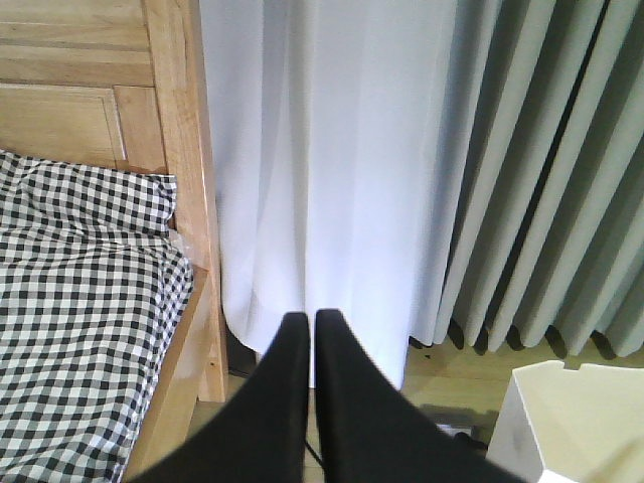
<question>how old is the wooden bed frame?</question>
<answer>Can't tell its age from a photo.</answer>
<question>how far is the point at (278, 140) from the point at (158, 198) in real life
Report lengths in inches.</question>
<answer>9.4 inches</answer>
<question>Range to the checked bedding at pixel (82, 313) (inches)?</question>
<answer>25.9 inches</answer>
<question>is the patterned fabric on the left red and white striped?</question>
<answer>No, it's a black and white check.</answer>
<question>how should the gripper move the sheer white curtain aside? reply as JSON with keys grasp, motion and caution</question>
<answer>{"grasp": "light pinch on a fold near the free edge", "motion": "slow sideways pull", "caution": "don't yank it down or snag the thin fabric"}</answer>
<question>The point at (186, 29) or the point at (158, 198): which one is nearer the camera?</question>
<answer>The point at (186, 29)</answer>
